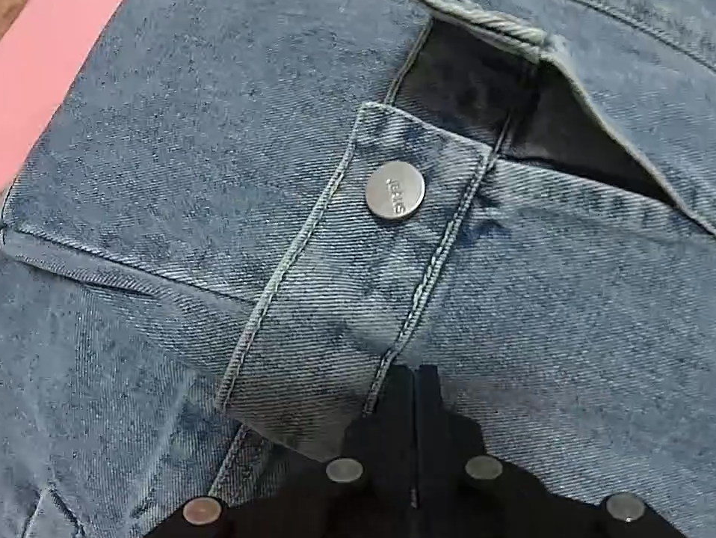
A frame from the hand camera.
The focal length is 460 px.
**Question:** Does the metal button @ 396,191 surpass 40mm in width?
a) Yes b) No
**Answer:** b

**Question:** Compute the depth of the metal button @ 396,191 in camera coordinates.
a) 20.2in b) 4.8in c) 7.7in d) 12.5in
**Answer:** b

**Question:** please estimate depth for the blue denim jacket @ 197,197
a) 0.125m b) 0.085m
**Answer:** a

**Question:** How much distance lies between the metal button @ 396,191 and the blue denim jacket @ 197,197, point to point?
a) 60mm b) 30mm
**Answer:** a

